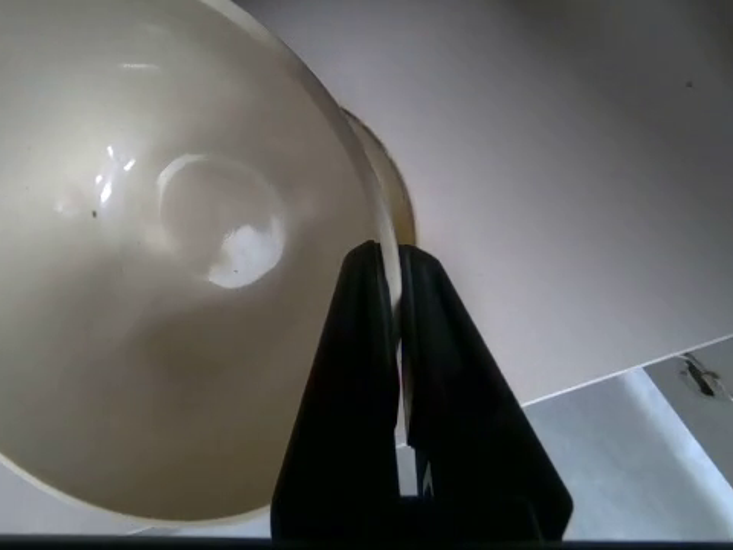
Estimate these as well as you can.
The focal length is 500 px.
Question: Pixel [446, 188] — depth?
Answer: 0.193 meters.

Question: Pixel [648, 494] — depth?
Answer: 0.497 meters.

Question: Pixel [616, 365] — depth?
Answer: 0.167 meters.

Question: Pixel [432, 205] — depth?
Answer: 0.193 meters.

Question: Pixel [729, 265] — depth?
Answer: 0.163 meters.

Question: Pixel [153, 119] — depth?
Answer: 0.153 meters.

